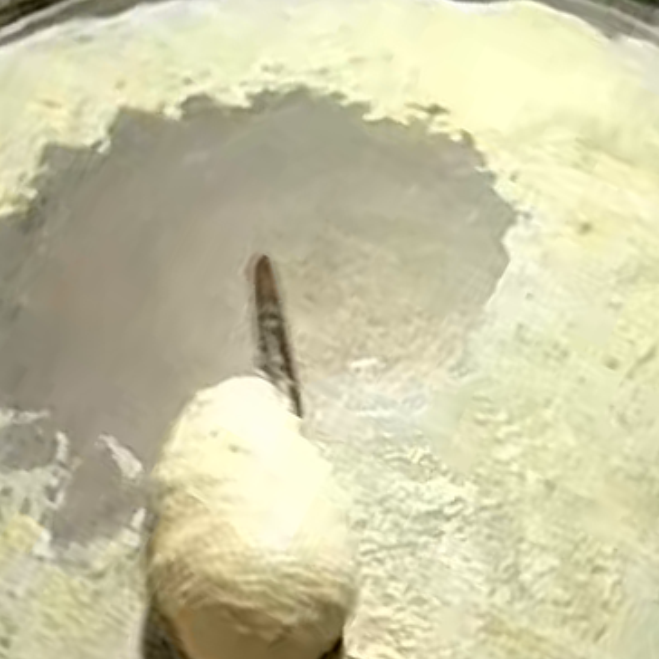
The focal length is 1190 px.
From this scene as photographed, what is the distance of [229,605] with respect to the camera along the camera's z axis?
0.474 m

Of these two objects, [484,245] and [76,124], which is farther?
[76,124]

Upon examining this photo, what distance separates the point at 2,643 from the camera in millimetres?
518

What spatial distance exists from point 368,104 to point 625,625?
1.251 ft

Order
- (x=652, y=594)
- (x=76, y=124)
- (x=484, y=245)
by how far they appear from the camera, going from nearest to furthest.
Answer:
(x=652, y=594) < (x=484, y=245) < (x=76, y=124)

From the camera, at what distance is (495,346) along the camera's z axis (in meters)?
0.632

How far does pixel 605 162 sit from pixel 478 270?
12.5 cm

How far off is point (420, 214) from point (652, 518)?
23.1cm

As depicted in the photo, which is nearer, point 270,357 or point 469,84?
point 270,357

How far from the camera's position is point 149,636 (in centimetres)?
51.4

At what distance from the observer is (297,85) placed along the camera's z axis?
2.574 ft

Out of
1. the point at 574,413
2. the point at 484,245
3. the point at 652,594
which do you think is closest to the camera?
the point at 652,594

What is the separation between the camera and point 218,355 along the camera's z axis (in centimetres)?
62.0

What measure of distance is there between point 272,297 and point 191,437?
4.80 inches

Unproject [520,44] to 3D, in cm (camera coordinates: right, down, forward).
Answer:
(12.7, -18.9, 80.0)

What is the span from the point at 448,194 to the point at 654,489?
0.744 feet

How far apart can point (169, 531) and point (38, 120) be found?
0.349 metres

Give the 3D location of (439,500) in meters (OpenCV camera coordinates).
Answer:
(0.053, 0.082, 0.566)

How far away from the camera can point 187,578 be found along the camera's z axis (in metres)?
0.484

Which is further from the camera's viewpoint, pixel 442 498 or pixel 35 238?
pixel 35 238

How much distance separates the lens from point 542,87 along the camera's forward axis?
0.771 metres

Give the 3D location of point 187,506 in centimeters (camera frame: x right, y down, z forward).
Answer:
(-6.0, 7.5, 50.1)

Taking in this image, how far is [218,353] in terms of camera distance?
0.620 meters
